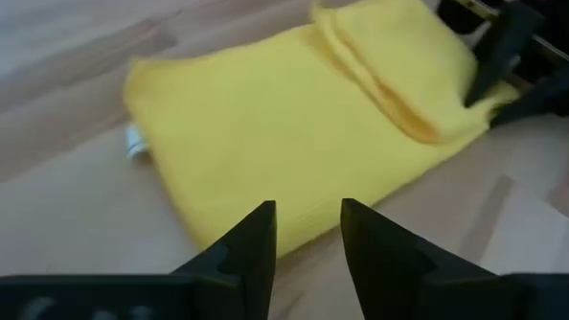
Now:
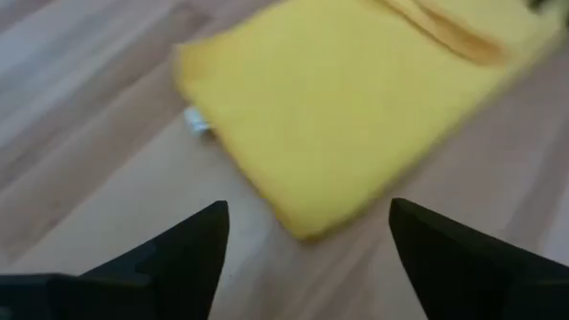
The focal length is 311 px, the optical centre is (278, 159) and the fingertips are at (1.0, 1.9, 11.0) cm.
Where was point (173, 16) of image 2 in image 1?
[140, 30]
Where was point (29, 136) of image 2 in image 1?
out of view
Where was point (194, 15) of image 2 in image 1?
[162, 35]
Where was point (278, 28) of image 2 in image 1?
[240, 67]
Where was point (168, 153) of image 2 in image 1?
[92, 166]
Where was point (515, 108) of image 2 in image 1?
[442, 187]
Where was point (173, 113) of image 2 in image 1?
[110, 124]
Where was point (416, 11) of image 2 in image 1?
[369, 81]
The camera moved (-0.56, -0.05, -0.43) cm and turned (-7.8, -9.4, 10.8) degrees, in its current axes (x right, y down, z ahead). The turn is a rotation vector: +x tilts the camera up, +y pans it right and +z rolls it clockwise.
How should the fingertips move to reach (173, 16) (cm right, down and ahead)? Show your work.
In image 1: (140, 30)
Lens distortion: small
Corrected for the turn = (140, 30) rotated by (7.8, 9.4, -10.8) degrees = (166, 12)
Disparity in x = 166 - 173 = -7 px, too small to triangulate
Estimated depth ≈ 23.5 cm
Right of the camera = (x - centre x) × depth / focal length = (173 - 278) × 23.5 / 311 = -7.9 cm
Down from the camera = (y - centre y) × depth / focal length = (16 - 159) × 23.5 / 311 = -10.8 cm
Offset = (right, down, depth) - fingertips = (-7.9, -10.8, 23.5) - (1.0, 1.9, 11.0) = (-8.9, -12.7, 12.5) cm
Between the fingers? no
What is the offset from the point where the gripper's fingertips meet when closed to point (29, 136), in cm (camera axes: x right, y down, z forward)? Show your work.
In image 1: out of view, so can't triangulate
Estimated depth ≈ 19.5 cm
Right of the camera ≈ -15.9 cm
Down from the camera ≈ -1.4 cm
Offset = (right, down, depth) - fingertips = (-15.9, -1.4, 19.5) - (1.0, 1.9, 11.0) = (-16.9, -3.3, 8.5) cm
Between the fingers? no
